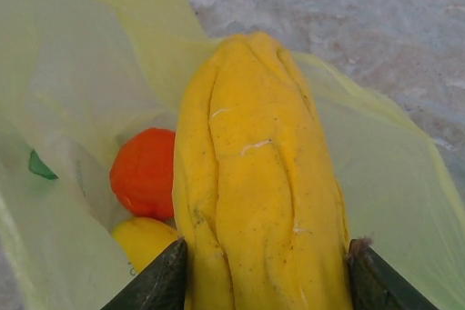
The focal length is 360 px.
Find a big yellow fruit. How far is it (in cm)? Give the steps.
Location: (143, 237)
Edge pixels: (125, 252), (158, 222)
Size in the image = √((158 − 125)² + (252 − 222)²) = 45 px
Physical size ≈ 3.2 cm
Depth = focal length × physical size / size in the image = 360 × 3.2 / 45 = 25.6 cm
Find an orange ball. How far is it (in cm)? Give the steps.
Location: (141, 174)
Edge pixels: (141, 215), (142, 131)
Size in the image = √((142 − 141)² + (215 − 131)²) = 84 px
Physical size ≈ 6.7 cm
Depth = focal length × physical size / size in the image = 360 × 6.7 / 84 = 28.7 cm
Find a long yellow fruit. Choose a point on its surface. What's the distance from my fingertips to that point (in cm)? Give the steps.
Where the fingertips would meet: at (268, 259), depth ≈ 9.5 cm
Long yellow fruit: at (260, 217), depth ≈ 8.4 cm
Forward = object depth − fingertip depth = 8.4 − 9.5 = -1.1 cm
Right of the fingertips ≈ -0.2 cm
Down from the fingertips ≈ -1.4 cm
Straight-line distance = √(forward² + right² + down²) = √((-1.1)² + (-0.2)² + (-1.4)²) = 1.8 cm
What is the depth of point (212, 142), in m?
0.098
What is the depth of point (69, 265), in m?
0.275
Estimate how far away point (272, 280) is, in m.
0.078
